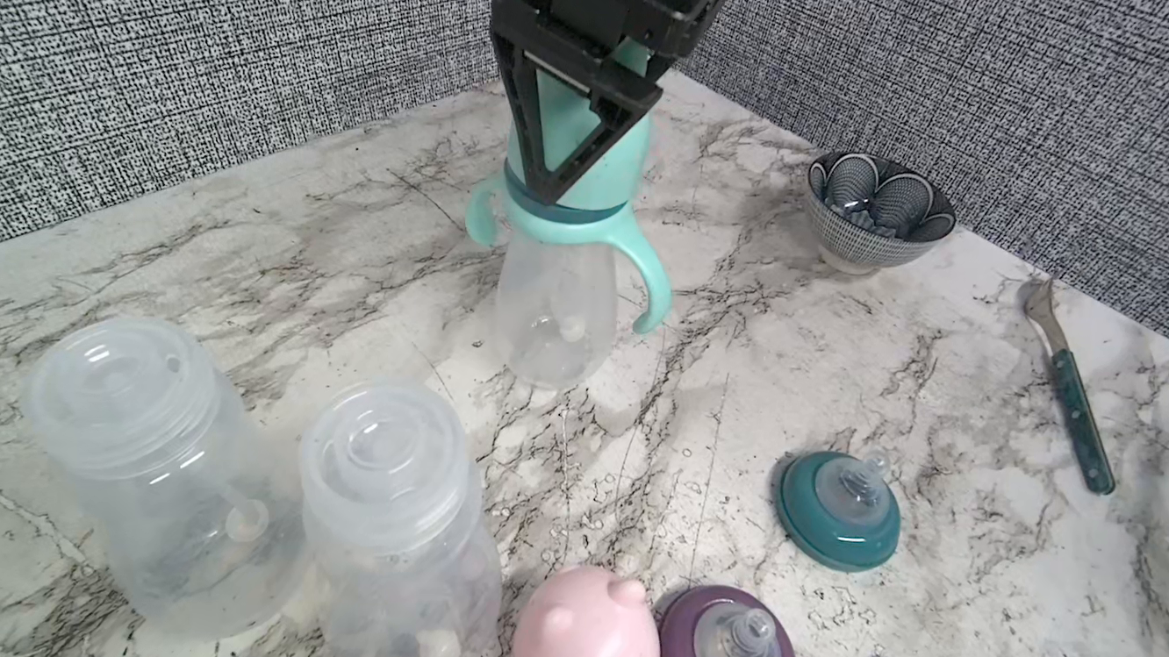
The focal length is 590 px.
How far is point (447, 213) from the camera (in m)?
0.468
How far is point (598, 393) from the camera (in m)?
0.371
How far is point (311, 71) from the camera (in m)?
0.521
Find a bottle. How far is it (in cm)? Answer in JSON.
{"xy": [133, 409], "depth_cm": 18.2}
